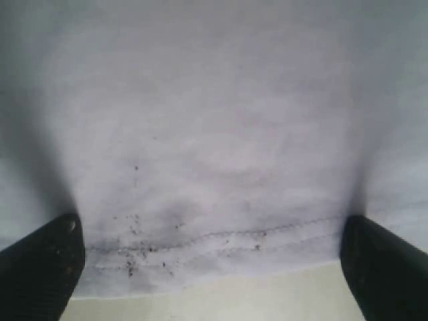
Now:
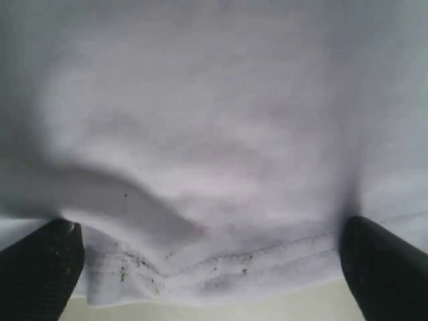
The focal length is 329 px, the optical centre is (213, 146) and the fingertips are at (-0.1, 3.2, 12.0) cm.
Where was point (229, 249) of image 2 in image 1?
[243, 225]
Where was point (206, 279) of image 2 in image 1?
[218, 250]
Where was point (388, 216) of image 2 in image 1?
[399, 203]
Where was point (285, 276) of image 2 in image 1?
[298, 254]
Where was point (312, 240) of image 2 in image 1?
[328, 221]
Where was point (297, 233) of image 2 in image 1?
[313, 213]
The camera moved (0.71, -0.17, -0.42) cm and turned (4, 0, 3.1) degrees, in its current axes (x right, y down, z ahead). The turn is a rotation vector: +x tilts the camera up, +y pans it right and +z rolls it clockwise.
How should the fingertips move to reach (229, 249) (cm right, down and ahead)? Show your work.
Same point in image 1: (243, 225)
Lens distortion: small
With the camera's turn undone = (243, 225) rotated by (-4, 0, -3.1) degrees = (249, 248)
Disparity in x = 249 - 229 = 20 px
Pixels from centre = 249 - 213 = 36 px
Depth = (focal length * move right - pixels from centre * move ahead) / disparity = (329 * 0.71 - 36 * (-0.42)) / 20 = (233.59 - (-15.12)) / 20 = 248.71 / 20 = 12.4 cm
Right of the camera = (x - centre x) * depth / focal length = (229 - 213) * 12.4 / 329 = 0.6 cm
Down from the camera = (y - centre y) * depth / focal length = (249 - 146) * 12.4 / 329 = 3.9 cm
Offset = (right, down, depth) - fingertips = (0.6, 3.9, 12.4) - (-0.1, 3.2, 12.0) = (0.7, 0.7, 0.4) cm
Between the fingers? yes
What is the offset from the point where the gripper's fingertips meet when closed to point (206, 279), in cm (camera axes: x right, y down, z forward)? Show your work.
Same point in image 1: (218, 250)
Lens distortion: small
With the camera's turn undone = (218, 250) rotated by (-4, 0, -3.1) degrees = (225, 275)
Disparity in x = 225 - 206 = 19 px
Pixels from centre = 225 - 213 = 12 px
Depth = (focal length * move right - pixels from centre * move ahead) / disparity = (329 * 0.71 - 12 * (-0.42)) / 19 = (233.59 - (-5.04)) / 19 = 238.63 / 19 = 12.6 cm
Right of the camera = (x - centre x) * depth / focal length = (206 - 213) * 12.6 / 329 = -0.3 cm
Down from the camera = (y - centre y) * depth / focal length = (279 - 146) * 12.6 / 329 = 5.1 cm
Offset = (right, down, depth) - fingertips = (-0.3, 5.1, 12.6) - (-0.1, 3.2, 12.0) = (-0.2, 1.9, 0.6) cm
Between the fingers? no
